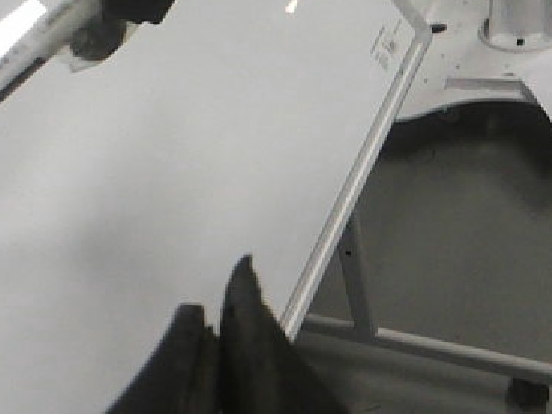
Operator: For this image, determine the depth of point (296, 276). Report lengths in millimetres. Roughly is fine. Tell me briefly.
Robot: 555 mm from the camera.
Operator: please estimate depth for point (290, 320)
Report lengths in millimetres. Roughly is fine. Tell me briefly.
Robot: 536 mm.
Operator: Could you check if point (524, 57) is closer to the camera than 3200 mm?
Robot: yes
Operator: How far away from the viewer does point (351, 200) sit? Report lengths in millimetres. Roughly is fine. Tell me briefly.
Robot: Depth: 619 mm.
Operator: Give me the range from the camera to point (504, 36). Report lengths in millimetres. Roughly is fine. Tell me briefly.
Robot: Maybe 1799 mm.
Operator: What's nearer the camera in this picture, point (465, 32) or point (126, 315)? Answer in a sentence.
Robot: Point (126, 315) is the nearer one.
